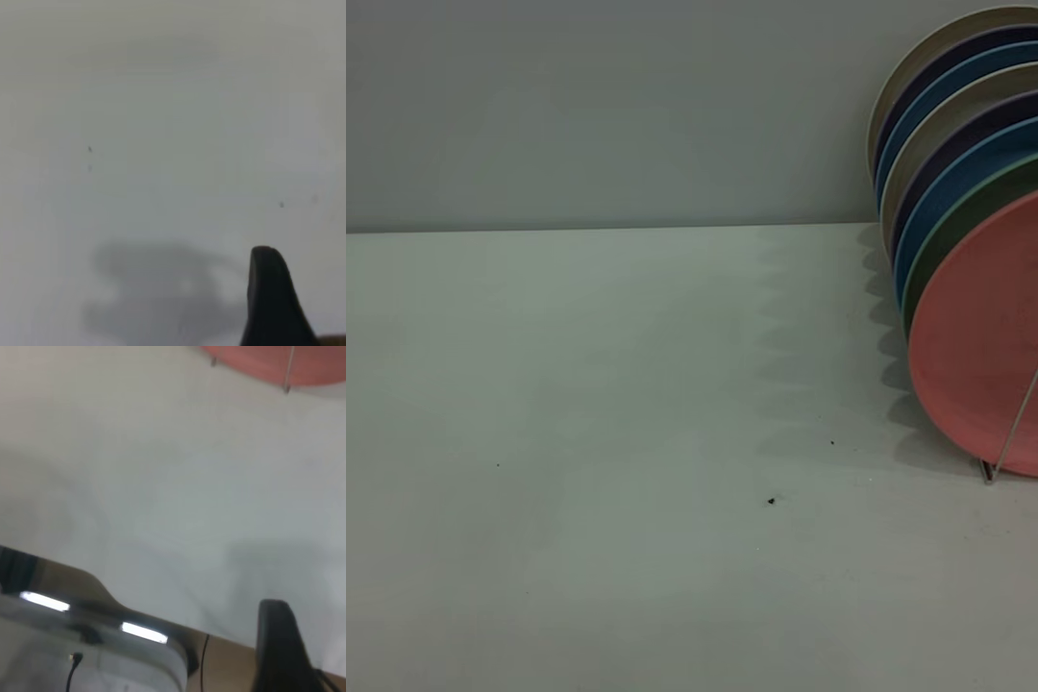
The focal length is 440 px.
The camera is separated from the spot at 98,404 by 0.498 meters.
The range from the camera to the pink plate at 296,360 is 0.459 meters.
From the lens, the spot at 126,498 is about 0.492 meters away.
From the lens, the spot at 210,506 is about 0.484 meters away.
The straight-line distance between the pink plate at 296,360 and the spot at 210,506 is 0.177 meters.
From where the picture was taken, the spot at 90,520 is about 0.495 meters away.
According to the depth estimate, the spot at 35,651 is 0.796 meters from the camera.
